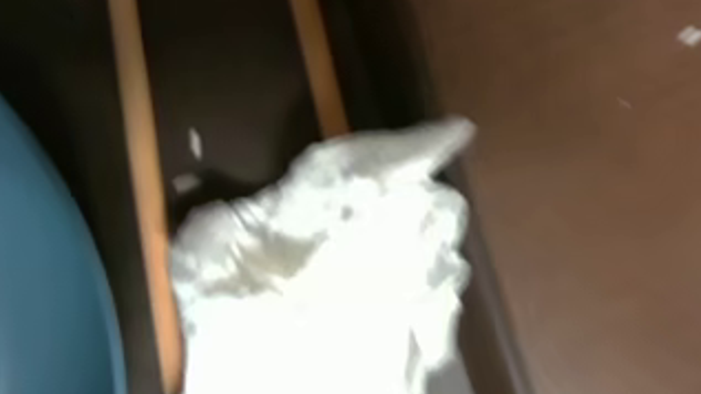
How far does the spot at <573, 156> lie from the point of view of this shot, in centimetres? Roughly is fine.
Estimated at 21 centimetres.
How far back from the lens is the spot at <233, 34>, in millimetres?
About 204 millimetres from the camera.
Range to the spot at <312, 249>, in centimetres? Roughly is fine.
It's roughly 19 centimetres from the lens.
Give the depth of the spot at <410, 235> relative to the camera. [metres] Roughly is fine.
I'd estimate 0.18 metres.
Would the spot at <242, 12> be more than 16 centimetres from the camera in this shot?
yes
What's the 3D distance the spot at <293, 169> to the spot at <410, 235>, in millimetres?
I get 36 millimetres.
